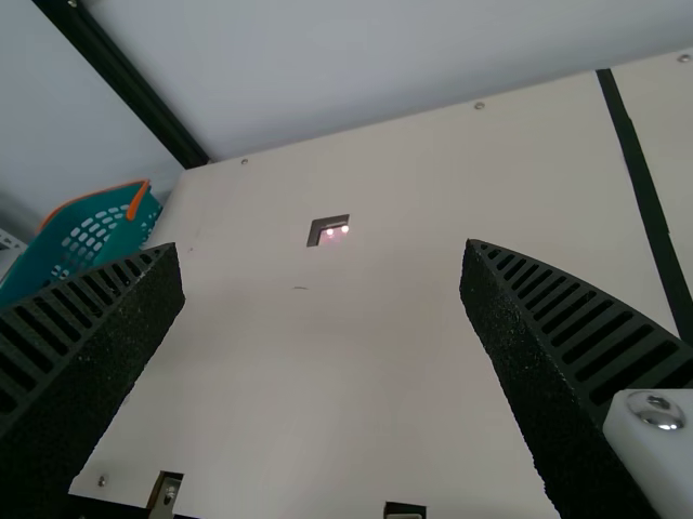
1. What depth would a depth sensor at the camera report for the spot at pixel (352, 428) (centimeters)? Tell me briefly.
About 44.0 cm.
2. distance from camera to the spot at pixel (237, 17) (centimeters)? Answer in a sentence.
It's 66.0 cm away.
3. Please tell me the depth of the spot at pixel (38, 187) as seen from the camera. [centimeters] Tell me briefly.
Estimated at 112.6 cm.
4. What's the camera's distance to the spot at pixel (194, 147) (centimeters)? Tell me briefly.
Depth: 87.2 cm.
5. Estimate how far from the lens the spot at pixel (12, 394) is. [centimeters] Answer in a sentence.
It's about 6.7 cm away.
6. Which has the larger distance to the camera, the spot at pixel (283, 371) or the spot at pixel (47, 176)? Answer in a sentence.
That's the spot at pixel (47, 176).
